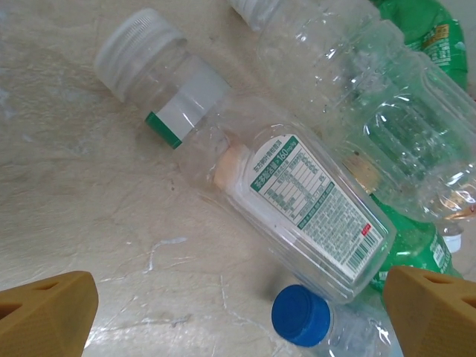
To nest the green-edged label near (152, 120) onto the green bottle near (419, 247), which horizontal direction must the green-edged label near (152, 120) move as the camera sees it: left or right? right
To shift a digital zoom from framing the green-edged label near (152, 120) to framing the green bottle near (419, 247), which horizontal direction must the view pan in the image, right or left? right
